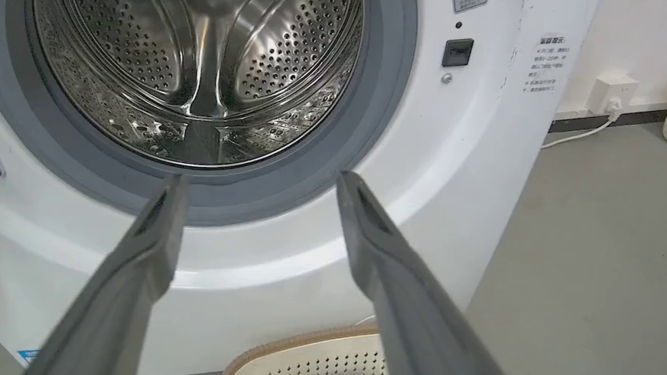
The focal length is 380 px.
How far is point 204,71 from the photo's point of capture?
2.105 ft

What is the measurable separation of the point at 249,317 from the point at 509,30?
0.40 m

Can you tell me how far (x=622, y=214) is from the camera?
2.944 ft

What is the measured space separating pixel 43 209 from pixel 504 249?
78.0 centimetres

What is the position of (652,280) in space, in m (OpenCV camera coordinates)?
(0.580, 0.169, 0.769)

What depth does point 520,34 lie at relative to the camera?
0.30 m

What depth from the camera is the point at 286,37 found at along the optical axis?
65.1 centimetres

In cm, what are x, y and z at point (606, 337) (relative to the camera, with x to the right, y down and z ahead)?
(43.5, 24.1, 67.3)

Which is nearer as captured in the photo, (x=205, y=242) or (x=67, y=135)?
(x=67, y=135)

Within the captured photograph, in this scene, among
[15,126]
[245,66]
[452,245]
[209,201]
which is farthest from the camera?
[245,66]

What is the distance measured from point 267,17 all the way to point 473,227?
1.539 ft

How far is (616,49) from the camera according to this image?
1005mm

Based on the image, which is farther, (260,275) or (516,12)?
(260,275)

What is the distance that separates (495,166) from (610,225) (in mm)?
657

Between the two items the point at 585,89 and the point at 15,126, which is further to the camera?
the point at 585,89

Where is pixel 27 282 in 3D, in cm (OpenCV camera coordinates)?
(-32.3, 10.3, 34.7)

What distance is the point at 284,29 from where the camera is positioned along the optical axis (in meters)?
0.64

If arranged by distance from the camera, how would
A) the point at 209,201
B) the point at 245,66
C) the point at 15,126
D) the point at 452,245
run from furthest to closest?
the point at 245,66 → the point at 452,245 → the point at 209,201 → the point at 15,126

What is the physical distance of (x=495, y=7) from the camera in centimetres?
29.5

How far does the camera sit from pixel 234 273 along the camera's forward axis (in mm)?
419

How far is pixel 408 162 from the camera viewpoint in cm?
37.7

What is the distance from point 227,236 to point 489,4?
31.8 cm

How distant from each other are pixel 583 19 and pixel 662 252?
73.7 cm
